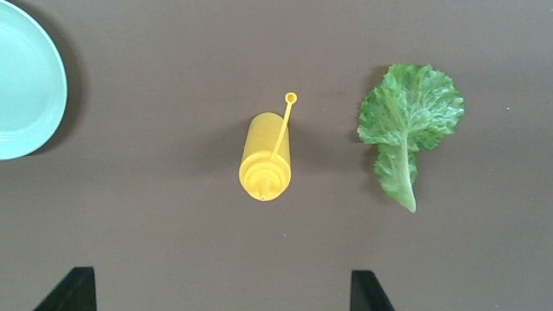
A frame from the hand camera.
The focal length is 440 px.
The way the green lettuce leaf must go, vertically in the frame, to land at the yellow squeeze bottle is down.
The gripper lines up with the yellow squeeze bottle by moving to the right.
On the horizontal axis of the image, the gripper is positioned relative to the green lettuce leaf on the left.
